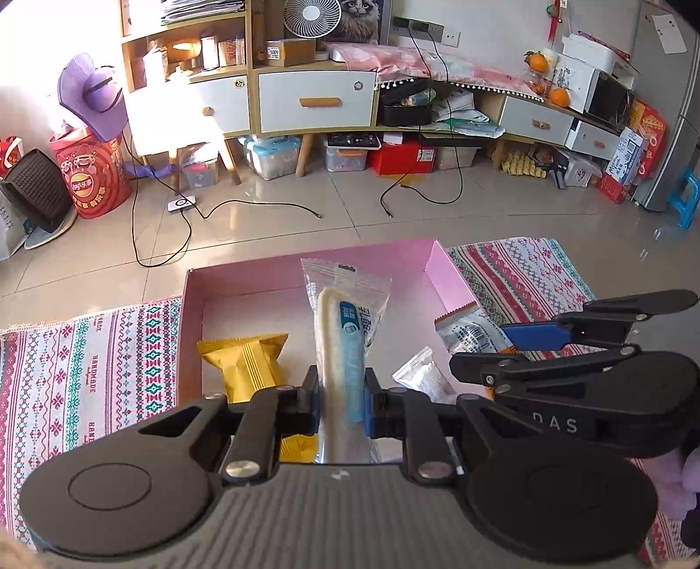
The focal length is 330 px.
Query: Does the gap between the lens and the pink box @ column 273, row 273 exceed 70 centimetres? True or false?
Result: False.
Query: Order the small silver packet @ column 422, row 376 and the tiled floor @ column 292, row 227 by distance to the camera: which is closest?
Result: The small silver packet.
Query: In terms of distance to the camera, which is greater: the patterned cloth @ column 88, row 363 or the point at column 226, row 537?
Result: The patterned cloth @ column 88, row 363.
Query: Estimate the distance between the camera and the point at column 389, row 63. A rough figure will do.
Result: 82 centimetres.
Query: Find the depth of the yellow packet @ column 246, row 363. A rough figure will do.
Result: 22 centimetres.
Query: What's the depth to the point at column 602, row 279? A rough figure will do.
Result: 93 centimetres.
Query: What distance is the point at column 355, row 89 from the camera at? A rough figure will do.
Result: 86 centimetres.
